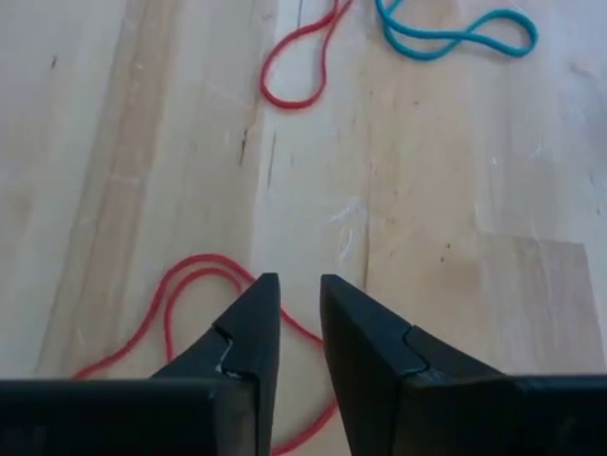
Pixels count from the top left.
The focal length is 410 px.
sensor-to-point [43, 245] distance (centimetres): 14.9
point [306, 347] depth (centimetres): 14.8
closer one (point [457, 48], point [430, 245]): point [430, 245]
point [142, 278] distance to camera (centimetres): 15.0
depth of point [261, 37] (centimetres): 19.2
point [512, 332] range from camera (centimetres): 15.9
